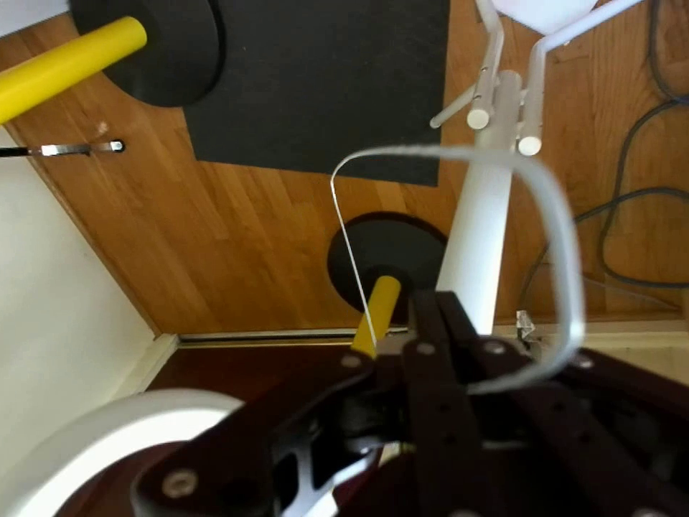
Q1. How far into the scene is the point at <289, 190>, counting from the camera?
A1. 1.33 m

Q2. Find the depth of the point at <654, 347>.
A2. 1.14 m

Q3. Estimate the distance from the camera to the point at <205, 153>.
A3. 1.33 m

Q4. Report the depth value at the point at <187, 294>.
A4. 1.73 m

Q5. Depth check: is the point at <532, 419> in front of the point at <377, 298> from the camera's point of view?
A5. Yes

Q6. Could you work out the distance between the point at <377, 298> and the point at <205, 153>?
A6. 0.57 m

